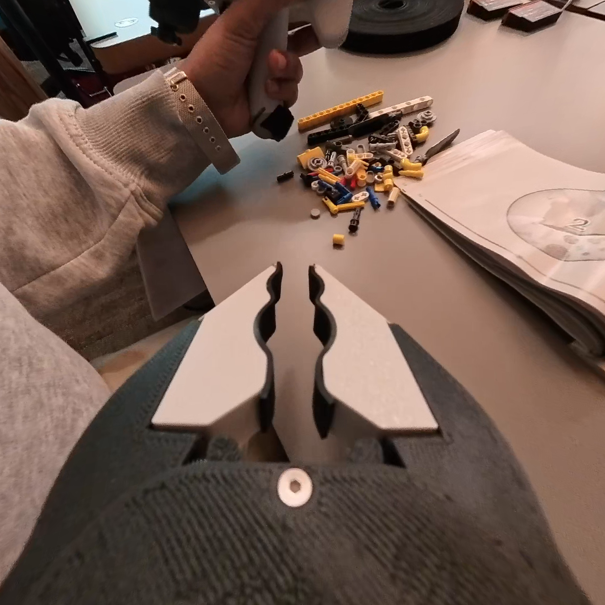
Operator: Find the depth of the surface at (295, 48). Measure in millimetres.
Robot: That's 243 mm.
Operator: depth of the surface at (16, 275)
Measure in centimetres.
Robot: About 18.6 cm from the camera.
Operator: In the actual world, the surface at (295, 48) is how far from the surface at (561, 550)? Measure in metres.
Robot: About 0.376 m, straight-line.
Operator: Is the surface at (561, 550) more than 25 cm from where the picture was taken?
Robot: No.
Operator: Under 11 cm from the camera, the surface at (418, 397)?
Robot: Yes.
